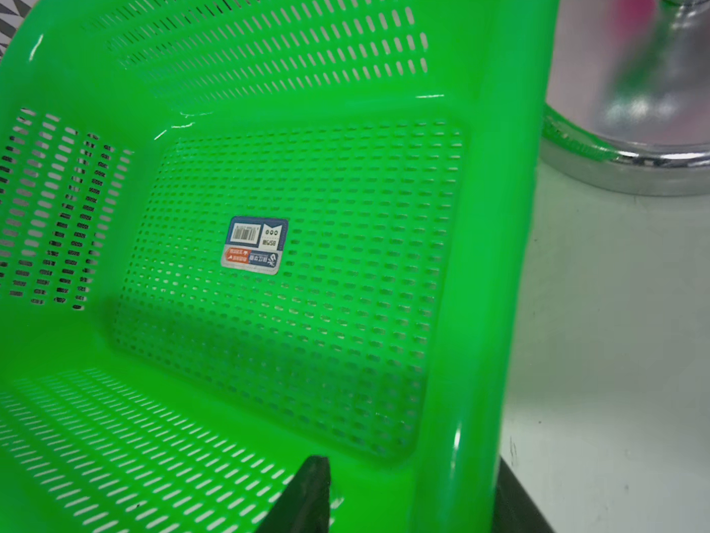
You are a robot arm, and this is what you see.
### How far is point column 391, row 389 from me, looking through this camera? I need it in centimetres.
16.4 cm

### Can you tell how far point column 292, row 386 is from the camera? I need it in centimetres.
19.2 cm

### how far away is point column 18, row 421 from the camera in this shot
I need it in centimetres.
19.5 cm

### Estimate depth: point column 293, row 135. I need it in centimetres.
23.7 cm

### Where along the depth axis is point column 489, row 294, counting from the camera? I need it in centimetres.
6.8 cm

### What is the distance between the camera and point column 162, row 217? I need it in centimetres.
28.4 cm

